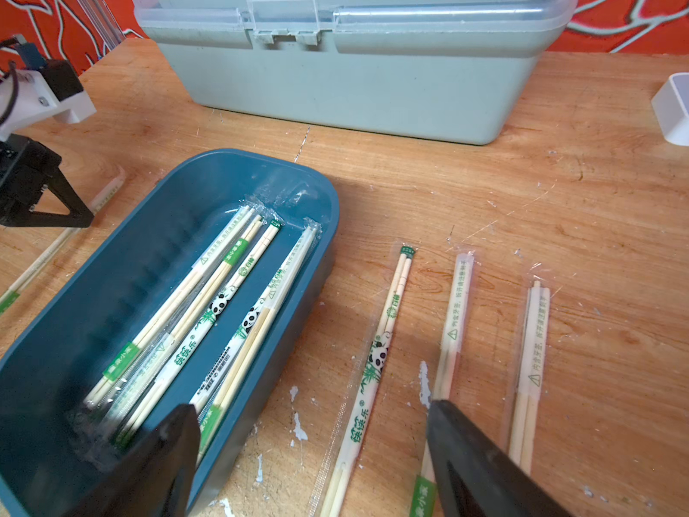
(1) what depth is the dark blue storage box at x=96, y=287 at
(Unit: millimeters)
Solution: Around 207 millimeters.
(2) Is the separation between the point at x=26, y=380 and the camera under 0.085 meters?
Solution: No.
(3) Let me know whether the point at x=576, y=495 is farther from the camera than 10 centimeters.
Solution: Yes.
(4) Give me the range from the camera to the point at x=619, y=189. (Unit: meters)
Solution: Around 0.274 meters.
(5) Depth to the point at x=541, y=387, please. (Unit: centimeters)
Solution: Around 19.9 centimeters.
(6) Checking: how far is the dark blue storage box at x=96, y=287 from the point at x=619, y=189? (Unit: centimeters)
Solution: Around 43.9 centimeters.
